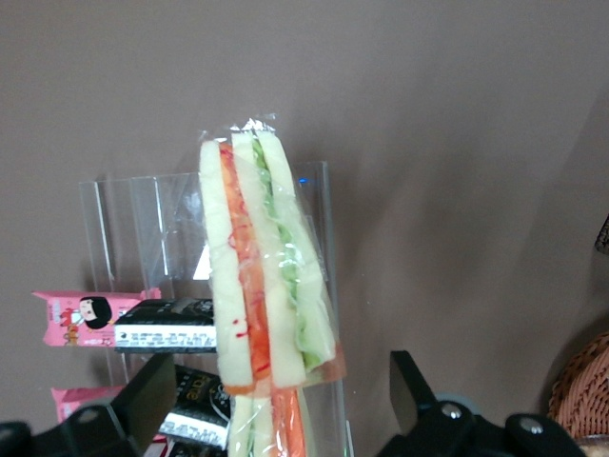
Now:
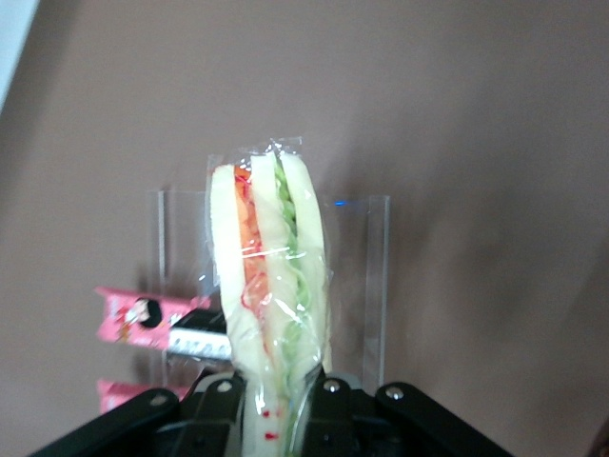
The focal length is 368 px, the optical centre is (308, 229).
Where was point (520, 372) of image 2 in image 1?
[477, 323]
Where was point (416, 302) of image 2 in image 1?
[372, 268]
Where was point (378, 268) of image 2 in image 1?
[332, 238]
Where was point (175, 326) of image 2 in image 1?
[119, 321]
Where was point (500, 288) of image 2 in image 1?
[451, 245]
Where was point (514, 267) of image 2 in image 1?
[463, 223]
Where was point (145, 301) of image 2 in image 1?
[89, 300]
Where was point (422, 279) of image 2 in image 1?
[377, 244]
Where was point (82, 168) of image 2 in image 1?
[1, 164]
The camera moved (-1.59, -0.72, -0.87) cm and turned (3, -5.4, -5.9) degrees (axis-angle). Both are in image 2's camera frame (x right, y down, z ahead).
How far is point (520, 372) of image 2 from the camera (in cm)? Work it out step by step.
Match in image 1: (477, 323)
Lens distortion: small
With the camera's turn undone = (477, 323) rotated by (-3, 5.4, 5.9) degrees = (512, 369)
Shift in x = 512 − 520 = -8 px, too small to triangulate
Depth ≈ 38.6 cm
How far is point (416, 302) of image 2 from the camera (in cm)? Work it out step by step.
Match in image 1: (372, 268)
Lens distortion: small
With the camera's turn undone = (372, 268) rotated by (-3, 5.4, 5.9) degrees = (403, 297)
Shift in x = 403 − 416 = -13 px
Pixels from centre = 403 − 308 = 95 px
Depth = (focal length × move right − pixels from centre × move ahead) / shift = (368 × (-1.59) − 95 × (-0.87)) / (-13) = (-585.12 − (-82.65)) / (-13) = -502.47 / (-13) = 38.7 cm
